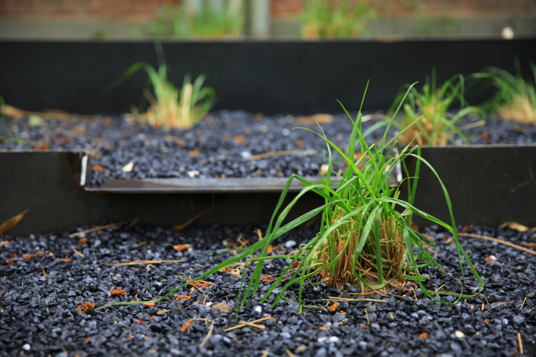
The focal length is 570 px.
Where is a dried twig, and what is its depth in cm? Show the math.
Pixel: (145, 262)
Edge pixels: (108, 264), (183, 260)
Size in the image = √((183 - 108)² + (264 - 260)²) = 75 px
Physical size ≈ 9.0 cm
Depth = focal length · physical size / size in the image = 570 · 9.0 / 75 = 68.4 cm
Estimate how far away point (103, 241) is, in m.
0.717
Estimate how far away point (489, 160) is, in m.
0.737
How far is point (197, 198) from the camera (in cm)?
76.2
